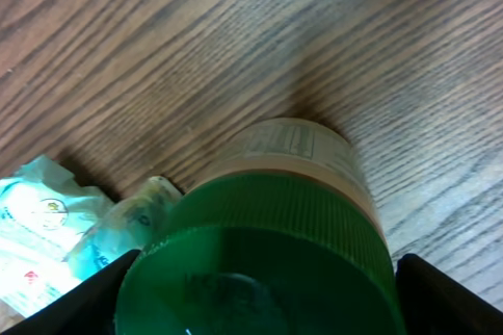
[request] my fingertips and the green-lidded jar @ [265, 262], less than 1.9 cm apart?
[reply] no
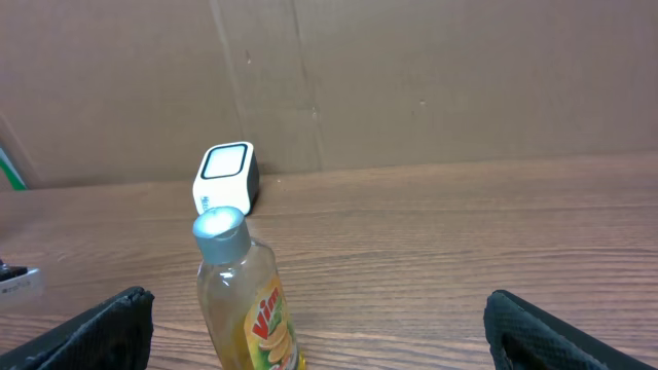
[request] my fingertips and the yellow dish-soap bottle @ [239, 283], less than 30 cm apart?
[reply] yes
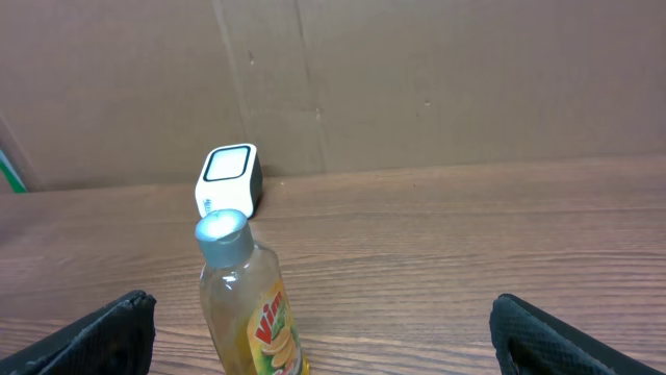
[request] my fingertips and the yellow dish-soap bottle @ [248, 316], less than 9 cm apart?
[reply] no
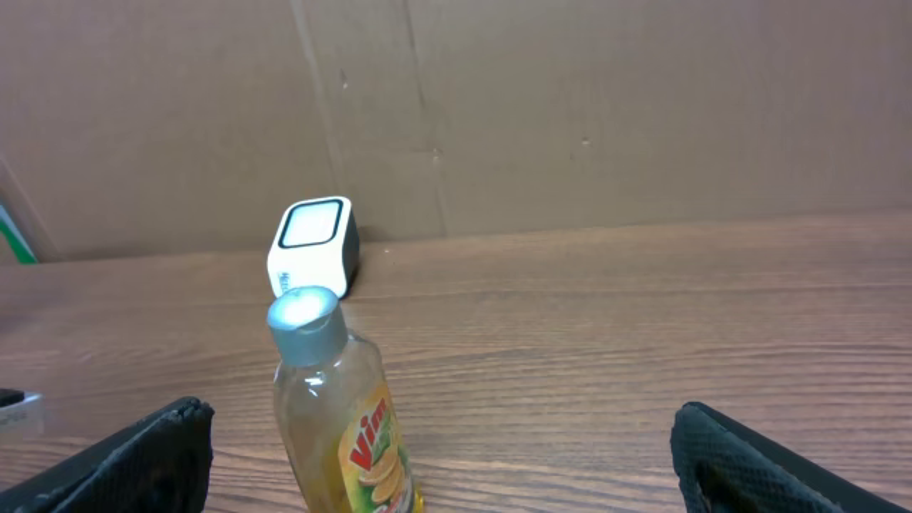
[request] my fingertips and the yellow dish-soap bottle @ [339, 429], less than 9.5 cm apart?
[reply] no
